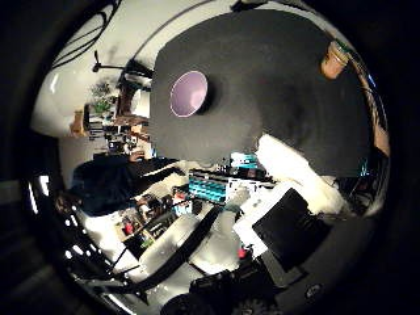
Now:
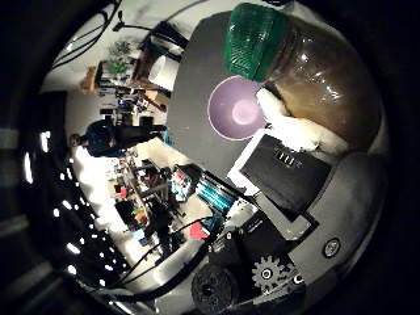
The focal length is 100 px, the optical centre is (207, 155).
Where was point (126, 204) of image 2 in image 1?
[134, 239]
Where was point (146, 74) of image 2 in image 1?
[127, 108]
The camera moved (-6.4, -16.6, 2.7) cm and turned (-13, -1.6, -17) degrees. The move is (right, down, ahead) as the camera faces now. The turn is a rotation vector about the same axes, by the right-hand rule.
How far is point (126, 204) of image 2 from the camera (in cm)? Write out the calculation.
Match in image 1: (134, 239)
Lens distortion: too large to triangulate
Depth ≈ 154.5 cm
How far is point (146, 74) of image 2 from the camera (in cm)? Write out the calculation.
Match in image 1: (127, 108)
Lens distortion: too large to triangulate
Depth ≈ 75.8 cm
